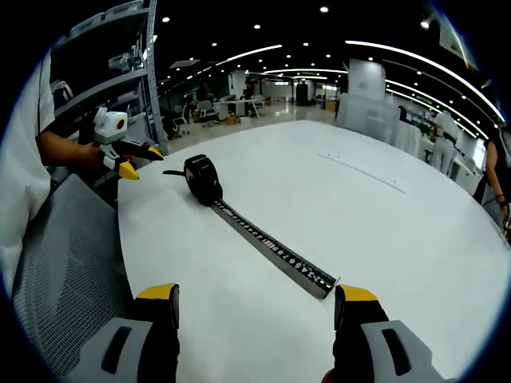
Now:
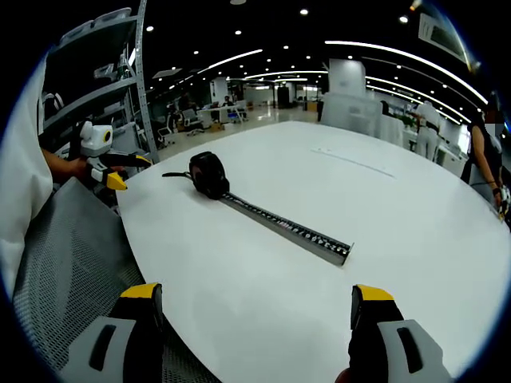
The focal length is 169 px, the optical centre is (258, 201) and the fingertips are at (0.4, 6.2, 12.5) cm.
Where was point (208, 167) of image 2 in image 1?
[201, 172]
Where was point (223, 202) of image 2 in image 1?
[213, 209]
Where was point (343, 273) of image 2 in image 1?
[323, 308]
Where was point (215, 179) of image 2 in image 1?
[207, 185]
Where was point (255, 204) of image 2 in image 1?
[244, 216]
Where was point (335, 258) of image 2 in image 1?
[317, 291]
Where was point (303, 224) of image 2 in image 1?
[290, 247]
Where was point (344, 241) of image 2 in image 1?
[330, 273]
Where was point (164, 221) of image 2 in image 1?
[154, 223]
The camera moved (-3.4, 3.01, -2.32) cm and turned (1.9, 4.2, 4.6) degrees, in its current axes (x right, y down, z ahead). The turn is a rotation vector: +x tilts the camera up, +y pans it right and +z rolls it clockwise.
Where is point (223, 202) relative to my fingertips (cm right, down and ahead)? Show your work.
In image 1: (213, 209)
Lens distortion: small
Corrected for the turn = (213, 209) rotated by (-1.9, -4.2, -4.6) degrees = (200, 219)
Parallax in x = 200 - 223 = -23 px
Pixels from centre = 200 - 258 = -58 px
Depth = (focal length * move right - pixels from centre * move ahead) / parallax = (169 * (-3.4) - (-58) * (-2.32)) / (-23) = (-574.6 - 134.56) / (-23) = -709.16 / (-23) = 30.8 cm
Right of the camera = (x - centre x) * depth / focal length = (223 - 258) * 30.8 / 169 = -6.4 cm
Down from the camera = (y - centre y) * depth / focal length = (202 - 201) * 30.8 / 169 = 0.2 cm
From the fingertips = (right, down, depth) - fingertips = (-6.4, 0.2, 30.8) - (0.4, 6.2, 12.5) = (-6.8, -6.0, 18.3) cm
Is that point where the fingertips would close? no
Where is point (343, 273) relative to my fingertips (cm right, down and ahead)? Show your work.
In image 1: (323, 308)
Lens distortion: too large to triangulate
Depth by eye ≈ 16.9 cm
Right of the camera ≈ 10.1 cm
Down from the camera ≈ 8.4 cm
From the fingertips = (right, down, depth) - fingertips = (10.1, 8.4, 16.9) - (0.4, 6.2, 12.5) = (9.7, 2.2, 4.4) cm
Is that point where the fingertips would close? no
